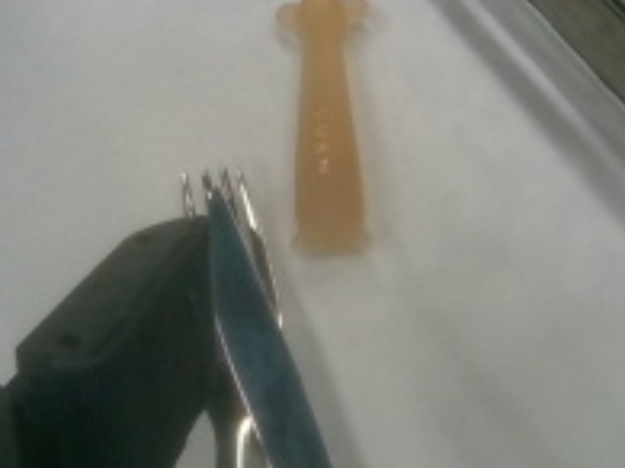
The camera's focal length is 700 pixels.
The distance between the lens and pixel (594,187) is 0.182 m.
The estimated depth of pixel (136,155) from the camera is 0.209 m.
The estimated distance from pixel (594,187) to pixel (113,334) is 0.148 m.
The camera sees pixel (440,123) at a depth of 0.196 m.
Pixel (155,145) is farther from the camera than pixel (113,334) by 0.137 m.
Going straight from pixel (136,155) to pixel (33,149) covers 0.033 m.
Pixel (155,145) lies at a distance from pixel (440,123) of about 0.084 m.
